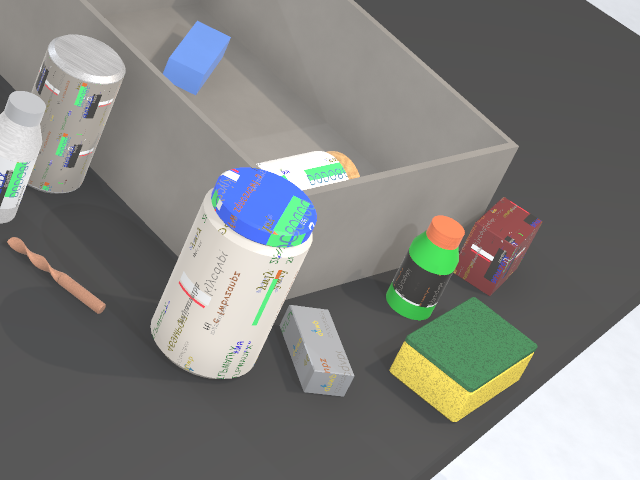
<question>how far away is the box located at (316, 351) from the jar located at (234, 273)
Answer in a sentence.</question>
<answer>Measured in 3D, the distance from the jar located at (234, 273) to the box located at (316, 351) is 0.14 meters.</answer>
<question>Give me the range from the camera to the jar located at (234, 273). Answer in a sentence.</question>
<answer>The jar located at (234, 273) is at a depth of 1.61 meters.</answer>
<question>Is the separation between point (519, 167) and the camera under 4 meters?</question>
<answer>yep</answer>
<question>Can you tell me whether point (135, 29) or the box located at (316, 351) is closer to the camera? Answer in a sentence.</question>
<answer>Out of point (135, 29) and the box located at (316, 351), closest to the camera is the box located at (316, 351).</answer>
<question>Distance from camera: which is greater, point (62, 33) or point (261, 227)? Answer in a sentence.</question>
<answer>Between point (62, 33) and point (261, 227), the one lying at greater depth is point (62, 33).</answer>
